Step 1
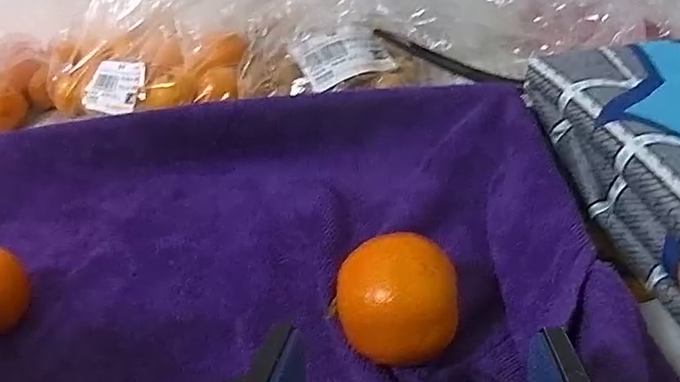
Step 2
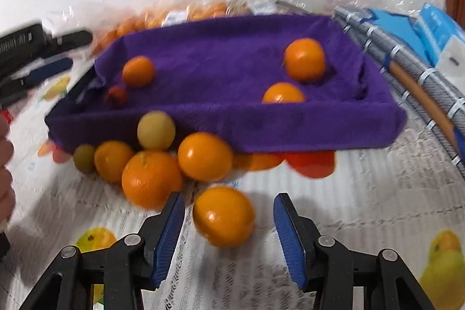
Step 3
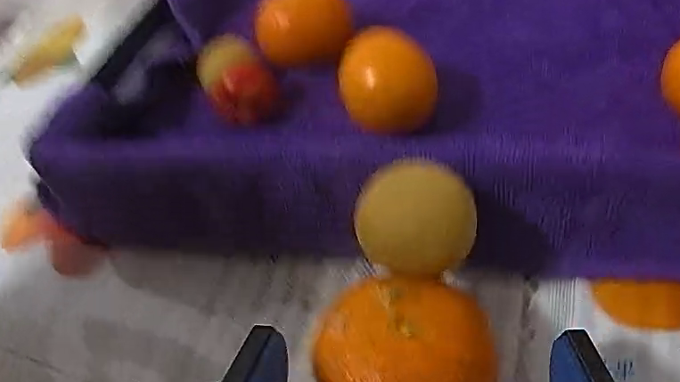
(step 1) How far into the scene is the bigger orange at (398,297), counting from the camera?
roughly 6.3 in
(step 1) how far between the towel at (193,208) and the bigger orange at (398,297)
roughly 5.5 in
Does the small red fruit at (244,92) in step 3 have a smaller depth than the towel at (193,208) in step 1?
yes
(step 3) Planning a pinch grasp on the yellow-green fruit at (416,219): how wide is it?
roughly 1.1 in
